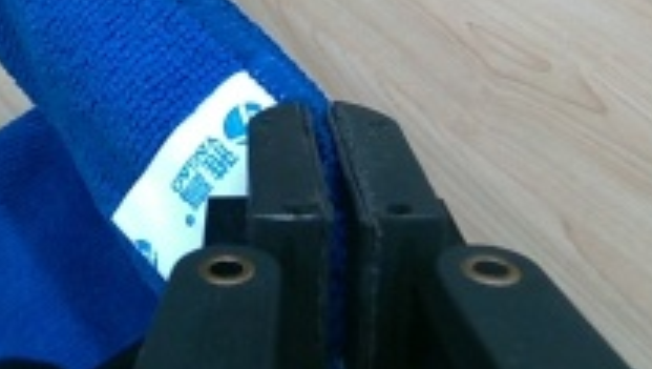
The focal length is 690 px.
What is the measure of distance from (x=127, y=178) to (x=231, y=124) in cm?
1.9

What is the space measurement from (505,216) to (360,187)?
161 millimetres

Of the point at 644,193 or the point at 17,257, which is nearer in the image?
the point at 17,257

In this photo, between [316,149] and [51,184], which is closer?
[316,149]

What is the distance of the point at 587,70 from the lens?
0.269 m

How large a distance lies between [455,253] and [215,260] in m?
0.025

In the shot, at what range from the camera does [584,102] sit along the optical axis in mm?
261

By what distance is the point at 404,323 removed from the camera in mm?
79

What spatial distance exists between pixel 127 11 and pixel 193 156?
29 mm

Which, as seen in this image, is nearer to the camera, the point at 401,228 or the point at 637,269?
the point at 401,228

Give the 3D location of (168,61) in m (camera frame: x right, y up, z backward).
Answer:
(-0.024, 0.019, -0.100)

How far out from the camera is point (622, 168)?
0.808ft

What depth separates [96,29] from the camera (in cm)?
10.7

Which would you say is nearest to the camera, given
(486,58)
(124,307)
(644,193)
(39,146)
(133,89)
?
(133,89)

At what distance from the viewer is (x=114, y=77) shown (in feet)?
0.340

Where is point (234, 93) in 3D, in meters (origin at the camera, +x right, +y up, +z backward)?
(-0.013, 0.013, -0.096)

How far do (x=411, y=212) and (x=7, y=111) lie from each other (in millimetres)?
212

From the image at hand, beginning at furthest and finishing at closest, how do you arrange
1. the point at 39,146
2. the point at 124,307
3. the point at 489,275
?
the point at 39,146
the point at 124,307
the point at 489,275

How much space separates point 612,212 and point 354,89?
97 millimetres

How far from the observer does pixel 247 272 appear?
0.068 m

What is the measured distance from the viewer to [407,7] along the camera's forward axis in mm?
282

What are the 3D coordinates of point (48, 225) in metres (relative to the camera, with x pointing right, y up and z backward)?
(-0.086, -0.013, -0.206)

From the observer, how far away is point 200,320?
0.200 feet
